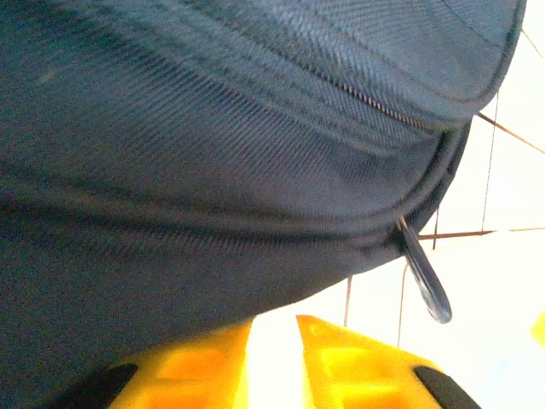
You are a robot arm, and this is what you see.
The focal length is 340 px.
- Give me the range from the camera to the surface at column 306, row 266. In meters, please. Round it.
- 0.09 meters
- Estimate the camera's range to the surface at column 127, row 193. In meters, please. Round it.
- 0.06 meters
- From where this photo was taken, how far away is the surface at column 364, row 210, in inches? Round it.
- 4 inches
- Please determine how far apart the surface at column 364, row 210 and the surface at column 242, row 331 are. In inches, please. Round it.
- 2 inches
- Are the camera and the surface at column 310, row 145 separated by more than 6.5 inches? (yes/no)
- no
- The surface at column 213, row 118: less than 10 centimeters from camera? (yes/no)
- yes
